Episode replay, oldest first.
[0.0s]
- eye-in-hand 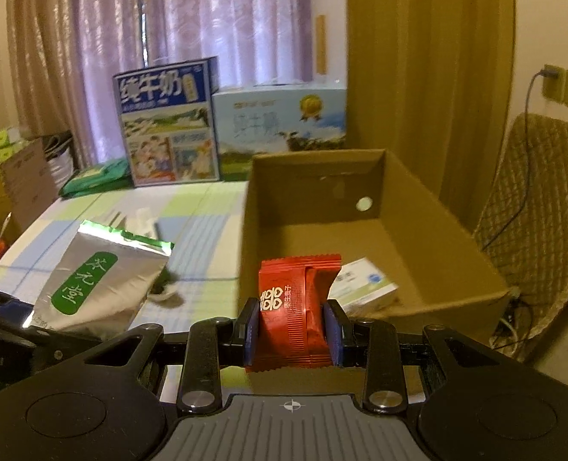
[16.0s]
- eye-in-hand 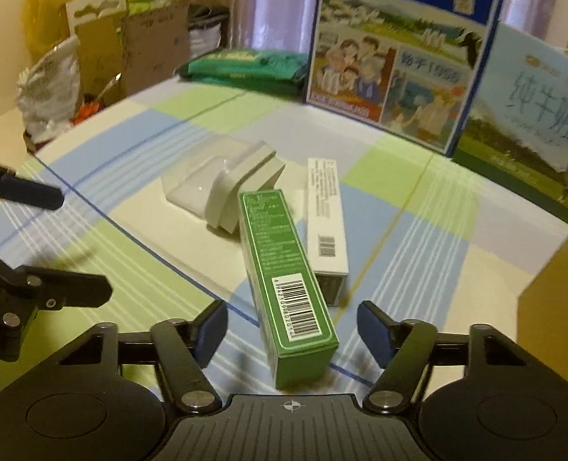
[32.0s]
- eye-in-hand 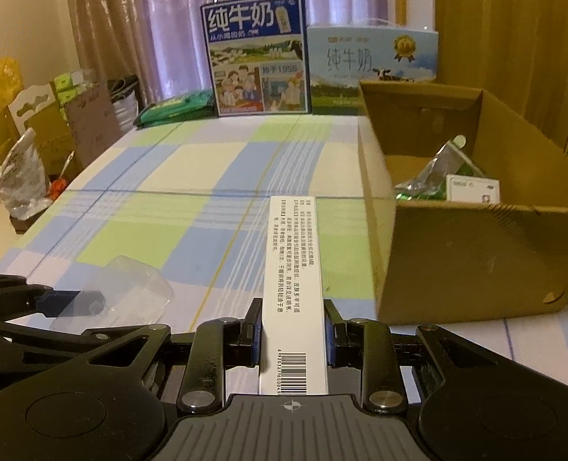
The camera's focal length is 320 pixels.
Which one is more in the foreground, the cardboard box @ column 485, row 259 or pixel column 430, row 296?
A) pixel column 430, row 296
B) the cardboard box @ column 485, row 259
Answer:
B
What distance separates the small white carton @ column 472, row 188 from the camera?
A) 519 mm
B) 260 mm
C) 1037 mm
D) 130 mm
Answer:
B
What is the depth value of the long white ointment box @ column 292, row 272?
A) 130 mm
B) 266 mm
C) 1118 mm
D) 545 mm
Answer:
A
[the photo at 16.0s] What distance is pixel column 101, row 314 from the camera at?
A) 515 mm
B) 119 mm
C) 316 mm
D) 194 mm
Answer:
D
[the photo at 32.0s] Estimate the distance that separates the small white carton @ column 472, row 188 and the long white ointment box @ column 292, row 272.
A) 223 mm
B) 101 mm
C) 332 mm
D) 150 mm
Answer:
A
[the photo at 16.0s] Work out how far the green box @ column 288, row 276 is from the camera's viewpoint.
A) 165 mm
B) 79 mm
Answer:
A
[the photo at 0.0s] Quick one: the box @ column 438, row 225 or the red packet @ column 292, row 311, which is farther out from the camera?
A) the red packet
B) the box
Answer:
B
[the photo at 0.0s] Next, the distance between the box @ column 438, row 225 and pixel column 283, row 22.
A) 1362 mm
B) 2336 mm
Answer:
A
